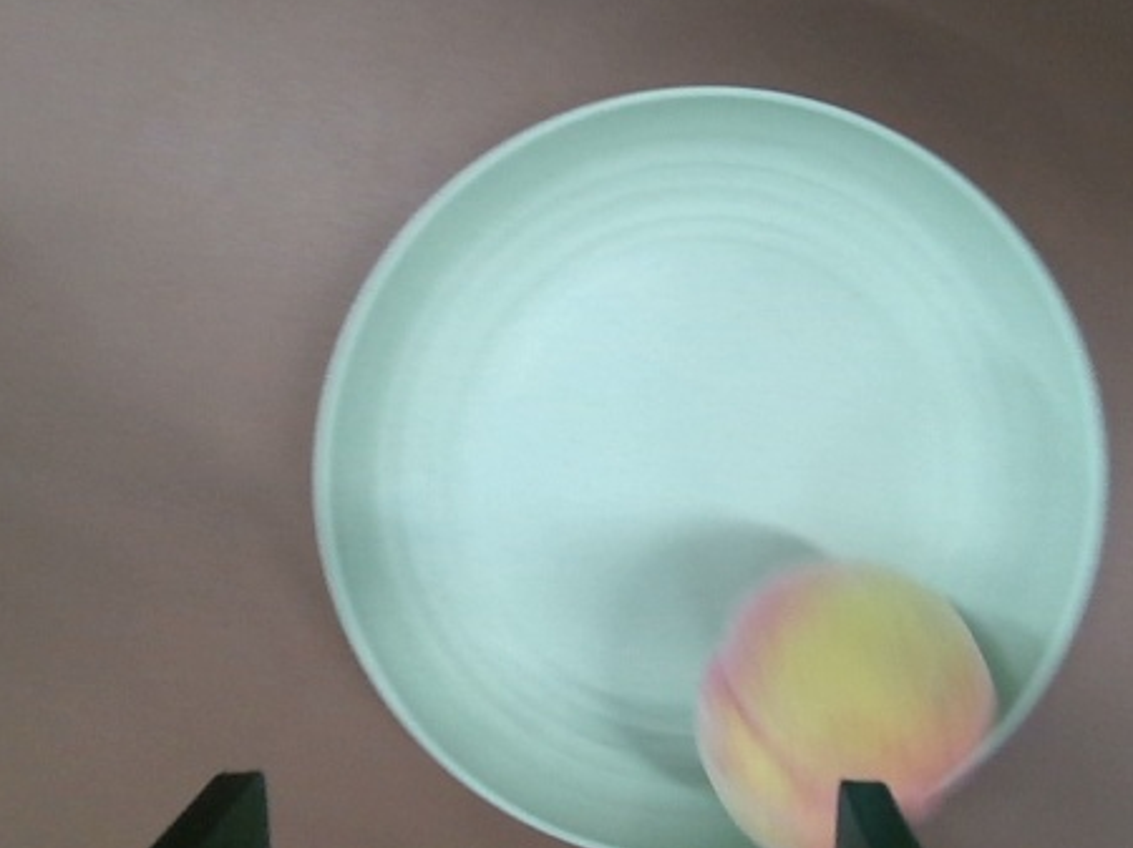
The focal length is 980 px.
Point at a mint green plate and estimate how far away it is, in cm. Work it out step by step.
Pixel: (620, 418)
Edge pixels: (354, 646), (1059, 289)
Apparent size = sqrt((1059 - 354)^2 + (646 - 289)^2) = 790 px
Real size: about 23.0 cm
Depth = focal length * real size / apparent size = 980 * 23.0 / 790 = 28.5 cm
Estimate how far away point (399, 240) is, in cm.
28.2
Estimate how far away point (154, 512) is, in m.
0.312
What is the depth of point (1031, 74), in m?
0.300
